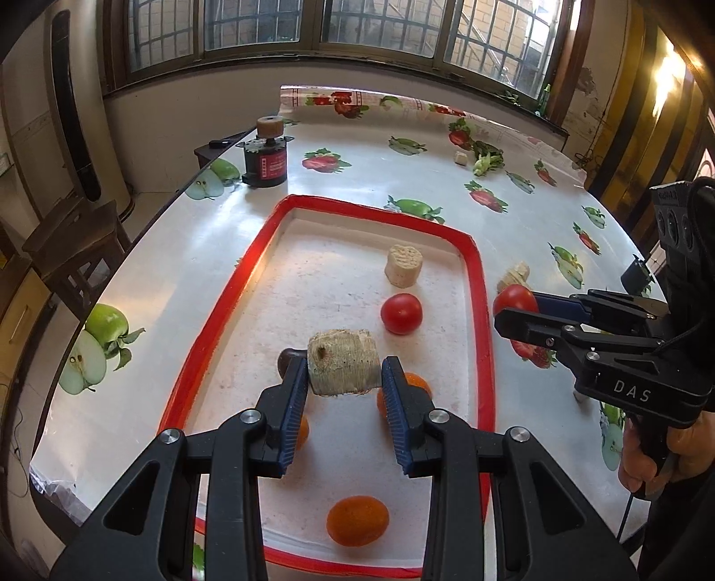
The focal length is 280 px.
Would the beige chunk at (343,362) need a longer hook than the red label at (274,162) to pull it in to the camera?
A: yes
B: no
B

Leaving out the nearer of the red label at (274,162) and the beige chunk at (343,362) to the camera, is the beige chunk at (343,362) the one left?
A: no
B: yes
A

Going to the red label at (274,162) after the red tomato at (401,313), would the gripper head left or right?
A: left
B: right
A

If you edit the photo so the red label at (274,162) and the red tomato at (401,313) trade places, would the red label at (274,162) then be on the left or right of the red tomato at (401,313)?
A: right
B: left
A

